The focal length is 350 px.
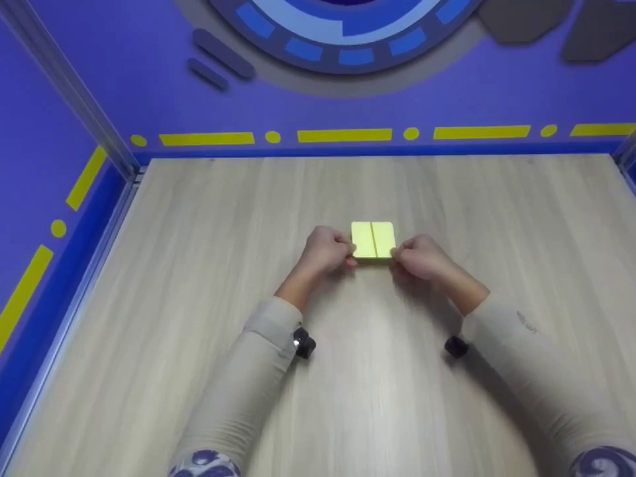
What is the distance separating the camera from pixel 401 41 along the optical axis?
0.630 metres

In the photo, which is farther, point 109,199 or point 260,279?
point 109,199

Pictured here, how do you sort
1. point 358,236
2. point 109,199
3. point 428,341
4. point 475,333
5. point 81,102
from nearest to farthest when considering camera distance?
point 475,333 < point 428,341 < point 358,236 < point 81,102 < point 109,199

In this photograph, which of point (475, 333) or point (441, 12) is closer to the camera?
point (475, 333)

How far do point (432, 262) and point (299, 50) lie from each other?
0.456 metres

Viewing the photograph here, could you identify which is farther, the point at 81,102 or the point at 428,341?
the point at 81,102

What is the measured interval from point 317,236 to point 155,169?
502 mm

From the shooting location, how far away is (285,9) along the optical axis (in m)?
0.601

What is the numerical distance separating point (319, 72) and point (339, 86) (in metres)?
0.053

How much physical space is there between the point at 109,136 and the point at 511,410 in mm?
957

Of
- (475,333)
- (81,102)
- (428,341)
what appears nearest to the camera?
(475,333)

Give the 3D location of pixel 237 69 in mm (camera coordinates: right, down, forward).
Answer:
(-154, -330, 690)

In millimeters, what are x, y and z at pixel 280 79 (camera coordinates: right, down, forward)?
(-74, -322, 708)

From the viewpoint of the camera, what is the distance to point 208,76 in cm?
70.9

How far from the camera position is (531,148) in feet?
2.658

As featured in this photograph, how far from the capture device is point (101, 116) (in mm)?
783

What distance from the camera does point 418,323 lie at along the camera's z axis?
1.980 feet

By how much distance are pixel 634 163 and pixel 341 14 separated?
76.1cm

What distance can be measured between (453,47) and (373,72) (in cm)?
15.4

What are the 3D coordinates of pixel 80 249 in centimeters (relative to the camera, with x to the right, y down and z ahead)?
(-49.6, 2.4, 77.9)

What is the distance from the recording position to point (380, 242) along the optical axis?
65.3 centimetres

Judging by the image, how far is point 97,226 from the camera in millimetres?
833

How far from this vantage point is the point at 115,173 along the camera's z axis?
87.2cm
